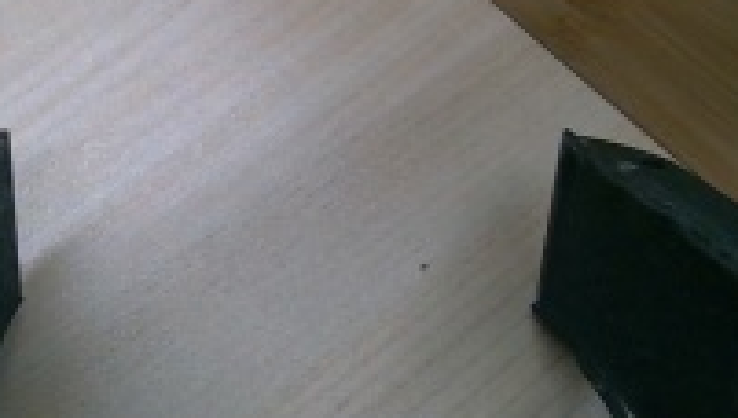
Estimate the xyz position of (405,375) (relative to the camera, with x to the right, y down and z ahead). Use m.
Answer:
(0.004, 0.021, 0.105)

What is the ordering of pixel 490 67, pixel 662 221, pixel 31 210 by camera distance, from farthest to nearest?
1. pixel 490 67
2. pixel 31 210
3. pixel 662 221

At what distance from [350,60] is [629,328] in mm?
59

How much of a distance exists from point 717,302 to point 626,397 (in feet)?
0.055

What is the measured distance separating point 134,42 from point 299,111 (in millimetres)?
28

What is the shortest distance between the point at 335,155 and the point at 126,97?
3.2 centimetres

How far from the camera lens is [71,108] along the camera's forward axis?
0.113 metres

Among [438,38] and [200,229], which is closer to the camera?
[200,229]

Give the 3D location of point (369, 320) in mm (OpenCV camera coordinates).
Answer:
(0, 14, 107)

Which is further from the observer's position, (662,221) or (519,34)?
(519,34)

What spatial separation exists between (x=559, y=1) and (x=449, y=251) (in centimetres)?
4.1

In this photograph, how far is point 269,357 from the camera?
0.102 meters

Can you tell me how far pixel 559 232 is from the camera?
93 mm

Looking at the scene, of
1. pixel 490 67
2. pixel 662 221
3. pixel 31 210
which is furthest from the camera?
pixel 490 67

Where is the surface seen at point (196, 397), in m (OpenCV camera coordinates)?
(-0.022, 0.024, 0.099)

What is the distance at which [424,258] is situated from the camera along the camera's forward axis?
0.367ft

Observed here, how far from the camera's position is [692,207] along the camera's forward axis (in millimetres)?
81

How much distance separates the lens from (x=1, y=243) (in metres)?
0.081

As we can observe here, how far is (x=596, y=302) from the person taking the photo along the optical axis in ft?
0.292

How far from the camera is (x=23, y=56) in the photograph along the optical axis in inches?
4.52

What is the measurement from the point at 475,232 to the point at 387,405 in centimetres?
2.7

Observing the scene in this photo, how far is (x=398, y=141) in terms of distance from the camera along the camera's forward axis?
11.9 cm

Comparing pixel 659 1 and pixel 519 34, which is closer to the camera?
pixel 659 1
